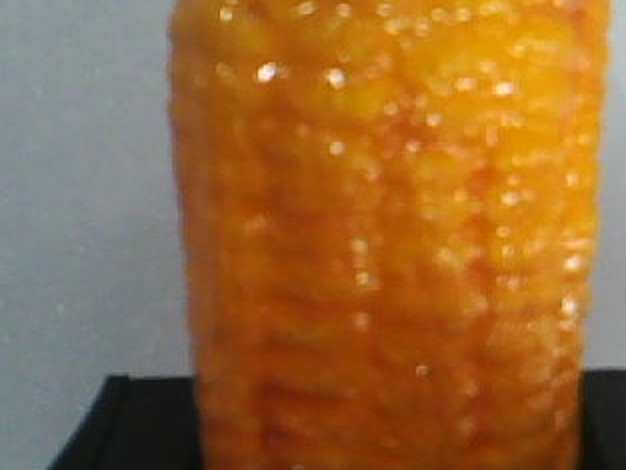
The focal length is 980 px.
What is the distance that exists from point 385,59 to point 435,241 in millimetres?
16

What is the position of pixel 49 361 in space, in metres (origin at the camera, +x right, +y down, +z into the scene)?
(-0.035, 0.017, 0.137)

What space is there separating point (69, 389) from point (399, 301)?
69 mm

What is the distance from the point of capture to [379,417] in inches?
3.38

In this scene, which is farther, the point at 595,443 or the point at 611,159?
the point at 611,159

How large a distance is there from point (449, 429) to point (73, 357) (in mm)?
67

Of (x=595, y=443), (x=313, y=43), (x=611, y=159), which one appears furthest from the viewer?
(x=611, y=159)

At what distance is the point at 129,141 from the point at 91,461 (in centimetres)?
5.0

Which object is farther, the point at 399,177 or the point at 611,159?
the point at 611,159

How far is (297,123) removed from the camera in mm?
79

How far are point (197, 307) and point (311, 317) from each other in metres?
0.012

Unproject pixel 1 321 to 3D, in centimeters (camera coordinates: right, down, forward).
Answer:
(-4.2, 1.1, 13.7)

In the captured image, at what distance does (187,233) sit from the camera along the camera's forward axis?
0.296 feet

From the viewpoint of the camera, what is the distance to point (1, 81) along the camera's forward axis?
132 mm

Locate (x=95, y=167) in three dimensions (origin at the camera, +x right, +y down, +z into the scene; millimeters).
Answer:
(-29, -9, 133)

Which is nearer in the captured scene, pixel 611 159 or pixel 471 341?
pixel 471 341

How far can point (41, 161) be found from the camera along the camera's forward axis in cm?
13.3

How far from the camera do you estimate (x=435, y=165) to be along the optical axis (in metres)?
0.080

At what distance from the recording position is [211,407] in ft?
0.300

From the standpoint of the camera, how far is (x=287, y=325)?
85mm

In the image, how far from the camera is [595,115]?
0.087 meters

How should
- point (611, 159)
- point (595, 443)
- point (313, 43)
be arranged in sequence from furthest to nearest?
point (611, 159) → point (595, 443) → point (313, 43)
